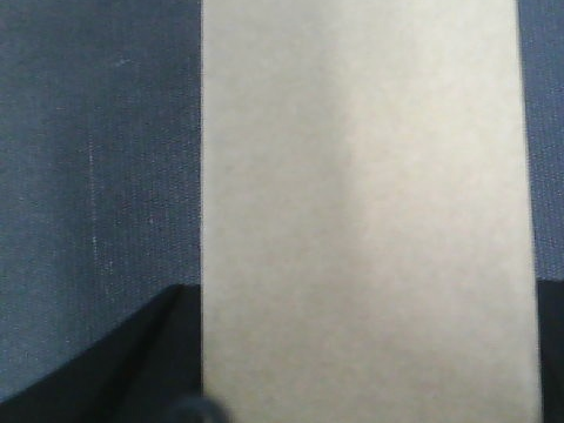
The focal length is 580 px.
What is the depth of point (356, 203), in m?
0.083
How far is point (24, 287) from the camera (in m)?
0.263
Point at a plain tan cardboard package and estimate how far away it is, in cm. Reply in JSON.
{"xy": [369, 307], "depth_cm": 7.9}
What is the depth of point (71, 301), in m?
0.262
